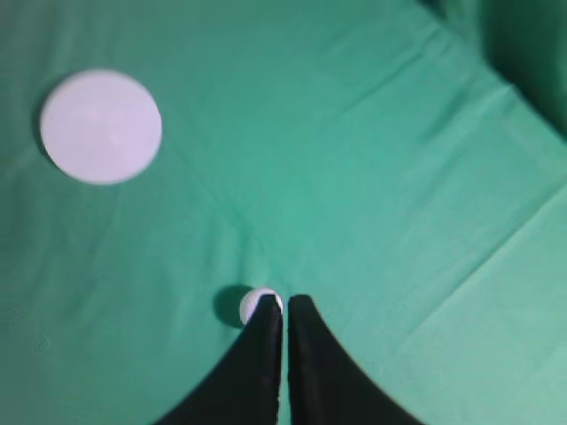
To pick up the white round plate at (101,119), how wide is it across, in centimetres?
12.4 cm
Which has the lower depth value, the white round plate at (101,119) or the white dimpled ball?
the white dimpled ball
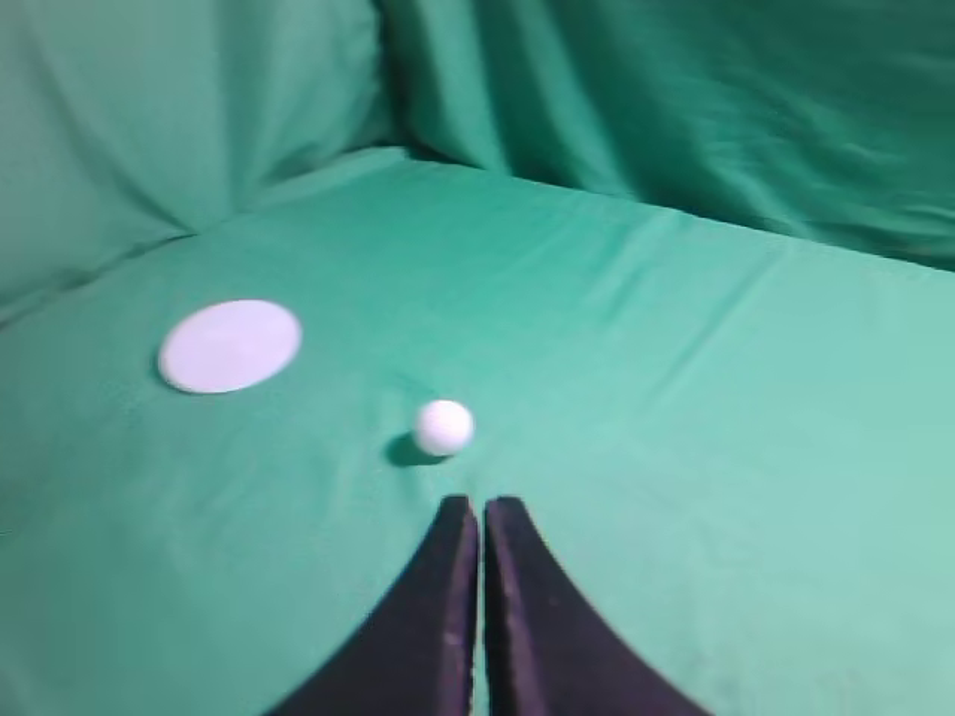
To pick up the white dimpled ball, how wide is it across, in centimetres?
4.3 cm
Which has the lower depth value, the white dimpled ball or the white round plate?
the white dimpled ball
